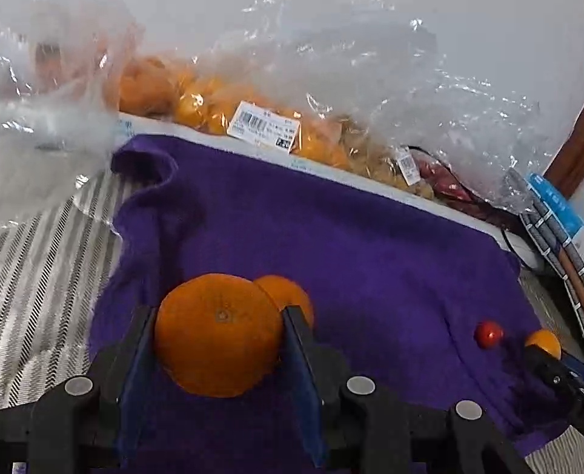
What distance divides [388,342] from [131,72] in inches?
11.53

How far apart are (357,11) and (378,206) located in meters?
0.224

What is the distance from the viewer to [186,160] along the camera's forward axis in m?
0.225

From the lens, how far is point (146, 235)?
0.521 ft

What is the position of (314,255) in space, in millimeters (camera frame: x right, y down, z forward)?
(15, 13, 256)

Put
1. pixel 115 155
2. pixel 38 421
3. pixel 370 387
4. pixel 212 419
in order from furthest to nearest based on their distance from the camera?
pixel 115 155 → pixel 212 419 → pixel 370 387 → pixel 38 421

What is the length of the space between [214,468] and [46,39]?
0.236m

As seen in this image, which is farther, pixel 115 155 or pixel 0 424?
pixel 115 155

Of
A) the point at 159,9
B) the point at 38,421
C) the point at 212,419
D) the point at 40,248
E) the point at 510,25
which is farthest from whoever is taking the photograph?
the point at 510,25

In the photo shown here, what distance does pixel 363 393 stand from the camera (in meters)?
0.080

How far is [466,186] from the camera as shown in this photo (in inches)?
15.08

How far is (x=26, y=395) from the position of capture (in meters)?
0.118

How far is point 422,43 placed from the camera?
1.268ft

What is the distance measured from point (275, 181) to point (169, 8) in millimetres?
215

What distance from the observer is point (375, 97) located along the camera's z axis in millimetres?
378

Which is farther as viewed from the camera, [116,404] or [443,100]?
[443,100]

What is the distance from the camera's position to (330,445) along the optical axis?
0.071 m

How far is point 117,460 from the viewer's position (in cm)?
6.2

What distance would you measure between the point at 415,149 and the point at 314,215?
18.9cm

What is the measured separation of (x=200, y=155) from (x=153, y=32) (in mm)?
184

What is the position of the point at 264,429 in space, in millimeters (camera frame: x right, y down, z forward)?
(-9, 86, 152)

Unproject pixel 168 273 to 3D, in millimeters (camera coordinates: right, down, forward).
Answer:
(-61, 19, 179)
